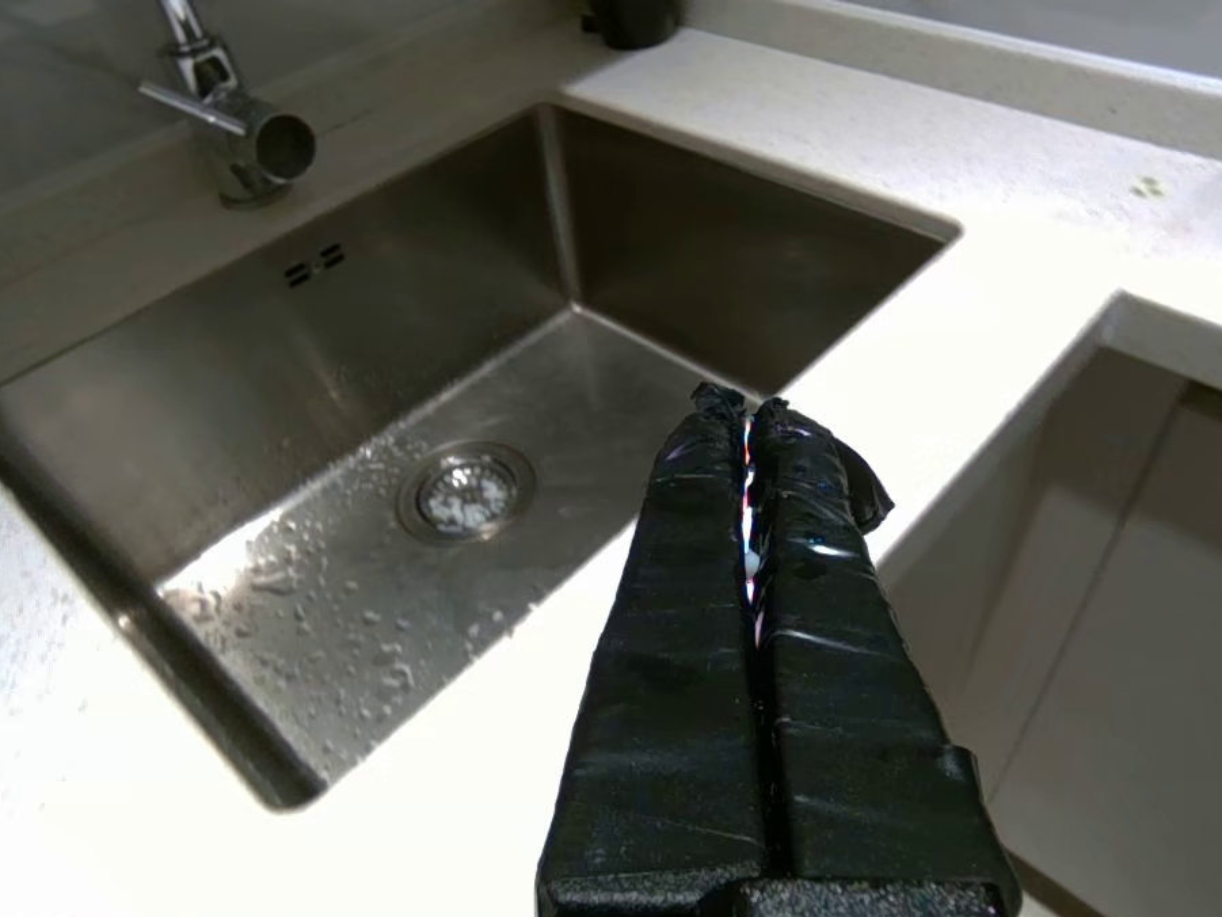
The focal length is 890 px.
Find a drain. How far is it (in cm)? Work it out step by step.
Position in the image: (468, 486)
Edge pixels: (399, 493), (532, 493)
Size in pixels = 532 - 399 = 133 px
Physical size: about 11.4 cm
Depth = focal length * physical size / size in pixels = 890 * 11.4 / 133 = 76.3 cm
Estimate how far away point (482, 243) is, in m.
0.784
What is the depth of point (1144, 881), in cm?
87.5
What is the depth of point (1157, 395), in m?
0.532
